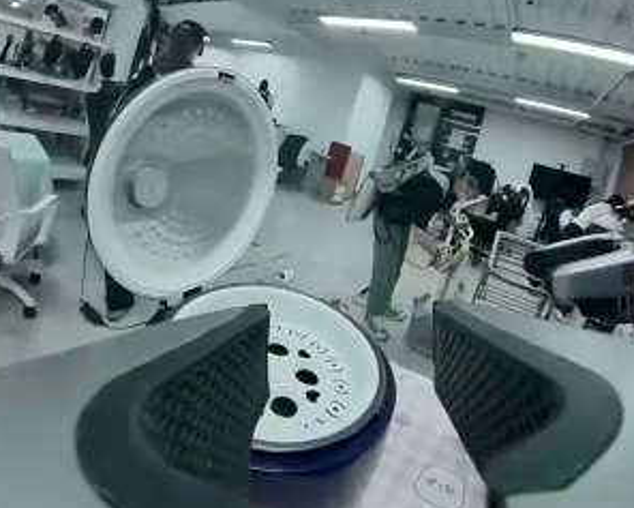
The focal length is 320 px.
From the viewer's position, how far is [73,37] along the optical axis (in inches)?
78.74

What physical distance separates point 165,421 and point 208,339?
23 mm

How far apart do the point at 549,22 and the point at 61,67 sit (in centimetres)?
470.3

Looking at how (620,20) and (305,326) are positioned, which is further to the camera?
(620,20)

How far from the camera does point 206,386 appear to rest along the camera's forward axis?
0.08 m

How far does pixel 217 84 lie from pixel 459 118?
181.93 inches

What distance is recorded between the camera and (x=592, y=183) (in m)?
3.81

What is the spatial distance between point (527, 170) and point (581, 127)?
105.2cm

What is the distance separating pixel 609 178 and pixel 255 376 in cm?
571.0

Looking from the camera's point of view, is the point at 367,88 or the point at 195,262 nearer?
the point at 195,262

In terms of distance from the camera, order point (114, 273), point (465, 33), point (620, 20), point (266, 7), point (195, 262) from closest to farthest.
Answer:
point (114, 273) < point (195, 262) < point (620, 20) < point (465, 33) < point (266, 7)

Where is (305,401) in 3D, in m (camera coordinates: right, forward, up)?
(-0.014, 0.350, -0.156)

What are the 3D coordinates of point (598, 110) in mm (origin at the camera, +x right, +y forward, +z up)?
(4052, 3343, 1774)

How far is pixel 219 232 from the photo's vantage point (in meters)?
0.44

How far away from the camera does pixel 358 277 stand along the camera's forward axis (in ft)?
10.03

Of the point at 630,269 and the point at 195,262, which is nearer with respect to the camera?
the point at 630,269

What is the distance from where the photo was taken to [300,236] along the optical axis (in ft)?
11.67

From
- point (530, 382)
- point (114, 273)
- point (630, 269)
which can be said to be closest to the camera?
point (530, 382)

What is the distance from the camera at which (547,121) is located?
12.361 ft

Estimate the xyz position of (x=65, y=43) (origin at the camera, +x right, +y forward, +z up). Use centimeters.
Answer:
(-218.9, 198.9, 156.0)

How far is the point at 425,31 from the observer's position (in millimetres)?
3226

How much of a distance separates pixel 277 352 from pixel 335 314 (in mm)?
88

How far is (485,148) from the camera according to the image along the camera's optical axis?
417.3cm
